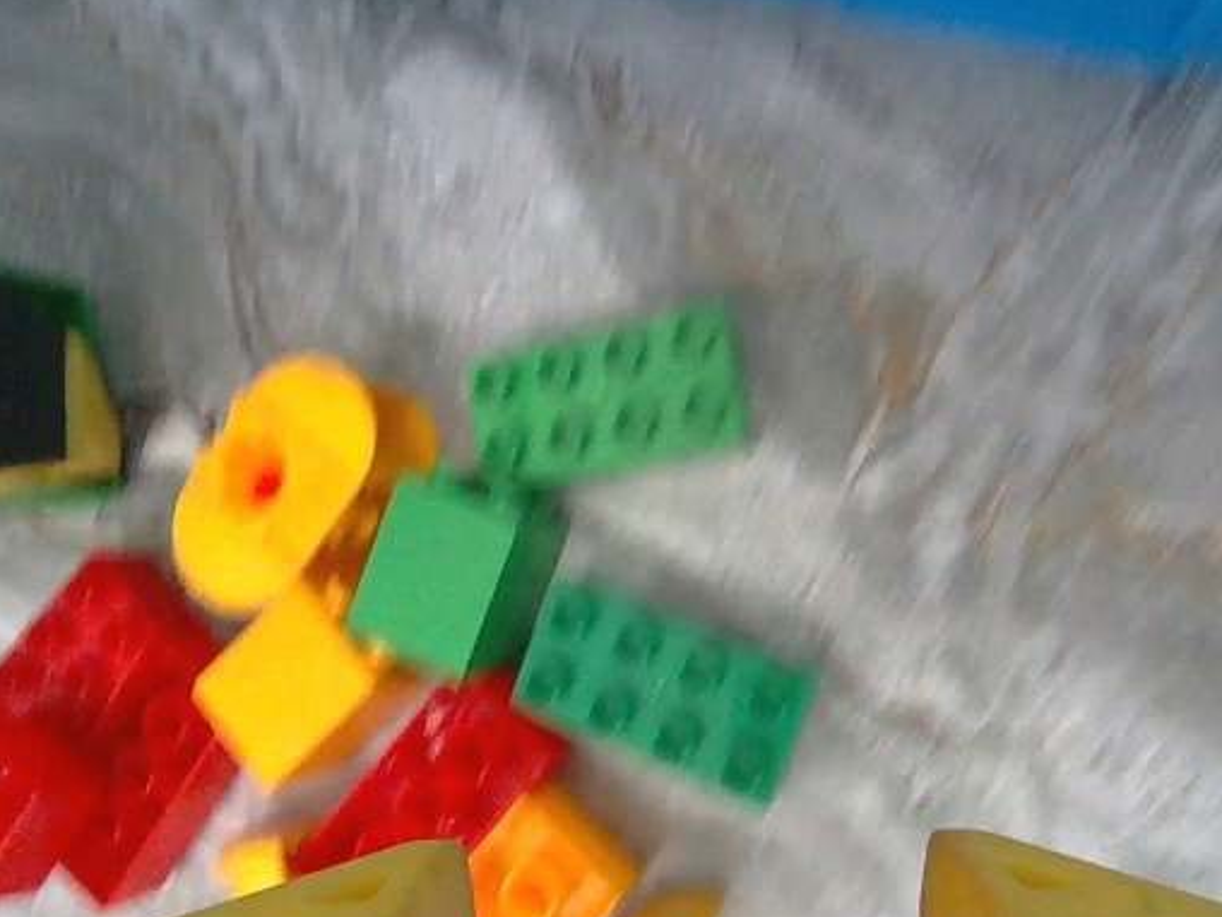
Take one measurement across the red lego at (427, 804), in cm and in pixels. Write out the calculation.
Actual span ≈ 2.9 cm
Edge pixels: (385, 757), (467, 848)
Apparent span = √((467 - 385)² + (848 - 757)²) = 122 px
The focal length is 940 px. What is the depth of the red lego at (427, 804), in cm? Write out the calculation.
Depth = focal length · actual span / apparent span = 940 · 2.9 / 122 = 22.3 cm
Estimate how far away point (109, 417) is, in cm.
25.9
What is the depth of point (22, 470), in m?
0.220
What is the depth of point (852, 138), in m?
0.225
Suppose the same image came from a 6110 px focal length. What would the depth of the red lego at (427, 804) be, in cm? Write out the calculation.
Depth = focal length · actual span / apparent span = 6110 · 2.9 / 122 = 145.2 cm
